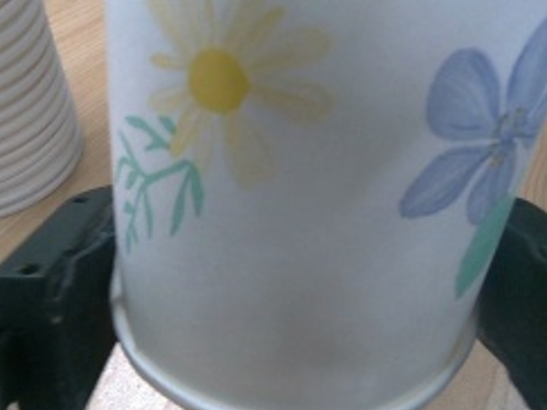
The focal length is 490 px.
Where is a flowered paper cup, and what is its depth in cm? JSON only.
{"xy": [334, 84], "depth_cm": 5.0}
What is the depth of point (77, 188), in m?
0.182
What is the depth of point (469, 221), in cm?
6.4
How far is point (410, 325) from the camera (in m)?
0.071
